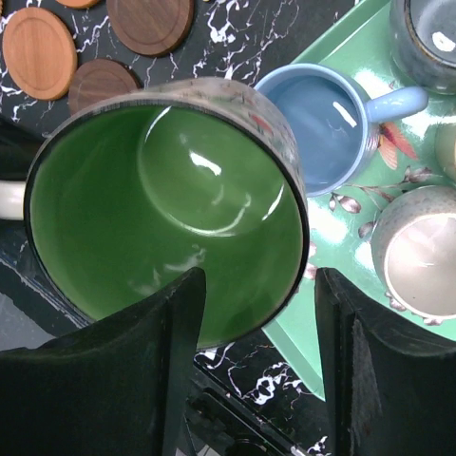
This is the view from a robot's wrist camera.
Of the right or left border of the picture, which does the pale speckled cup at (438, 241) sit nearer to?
right

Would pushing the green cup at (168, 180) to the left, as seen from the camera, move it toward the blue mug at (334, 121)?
no

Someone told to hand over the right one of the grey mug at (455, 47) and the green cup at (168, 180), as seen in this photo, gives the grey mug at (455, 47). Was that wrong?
no

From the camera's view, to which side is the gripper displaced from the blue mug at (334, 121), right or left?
left

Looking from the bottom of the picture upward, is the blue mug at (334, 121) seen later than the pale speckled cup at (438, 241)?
yes

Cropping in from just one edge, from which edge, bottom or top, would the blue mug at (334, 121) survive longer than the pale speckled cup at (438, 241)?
bottom

